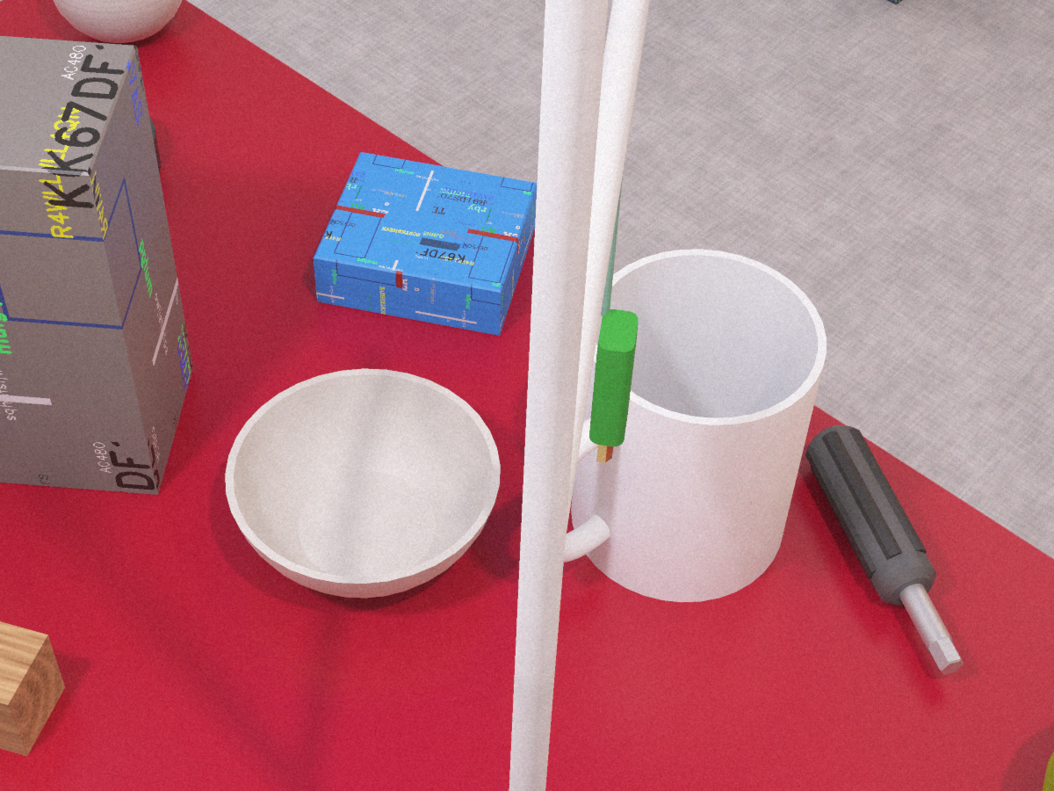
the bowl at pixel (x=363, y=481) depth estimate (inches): 26.2
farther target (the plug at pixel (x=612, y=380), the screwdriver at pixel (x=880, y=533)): screwdriver
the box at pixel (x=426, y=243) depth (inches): 28.4
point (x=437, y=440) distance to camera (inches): 26.1
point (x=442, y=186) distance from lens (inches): 29.3
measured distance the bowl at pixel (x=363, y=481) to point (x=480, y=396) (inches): 2.6
